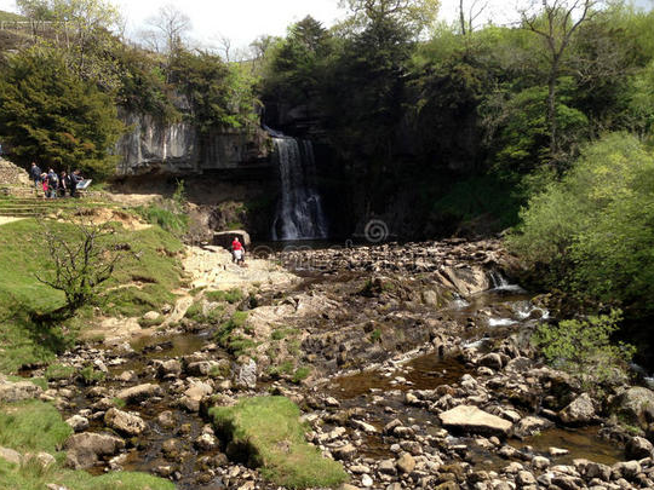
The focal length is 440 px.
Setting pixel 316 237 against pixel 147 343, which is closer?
pixel 147 343

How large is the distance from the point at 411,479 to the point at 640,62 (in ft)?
127

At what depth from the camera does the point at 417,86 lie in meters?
41.4

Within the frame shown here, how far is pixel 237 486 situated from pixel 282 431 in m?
1.67

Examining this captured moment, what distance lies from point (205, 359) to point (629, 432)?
11515 mm

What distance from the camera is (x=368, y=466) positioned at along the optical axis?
8920mm

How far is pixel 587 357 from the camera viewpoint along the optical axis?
12.5 m

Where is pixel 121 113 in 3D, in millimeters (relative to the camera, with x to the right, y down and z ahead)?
(-18167, -11679, 38667)

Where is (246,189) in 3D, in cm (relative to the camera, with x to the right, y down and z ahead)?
(-920, -635, 5015)

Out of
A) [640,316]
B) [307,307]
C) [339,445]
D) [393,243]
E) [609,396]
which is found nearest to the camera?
[339,445]

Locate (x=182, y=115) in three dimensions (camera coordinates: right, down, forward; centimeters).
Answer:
(-1414, -1266, 4282)

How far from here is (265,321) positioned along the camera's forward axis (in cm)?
1686

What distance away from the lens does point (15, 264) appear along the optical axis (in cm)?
1806

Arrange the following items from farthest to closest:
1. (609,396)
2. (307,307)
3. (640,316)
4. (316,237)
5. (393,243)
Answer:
(316,237), (393,243), (307,307), (640,316), (609,396)

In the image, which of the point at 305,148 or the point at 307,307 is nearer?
the point at 307,307

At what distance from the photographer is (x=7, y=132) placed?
2902cm

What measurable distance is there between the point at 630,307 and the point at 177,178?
40401 millimetres

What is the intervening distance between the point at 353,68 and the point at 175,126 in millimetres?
18713

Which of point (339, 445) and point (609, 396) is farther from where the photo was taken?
point (609, 396)

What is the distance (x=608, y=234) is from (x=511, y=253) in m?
11.9

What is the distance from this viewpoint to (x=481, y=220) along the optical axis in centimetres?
3648

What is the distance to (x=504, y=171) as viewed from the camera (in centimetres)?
3624

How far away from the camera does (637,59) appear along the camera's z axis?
1337 inches
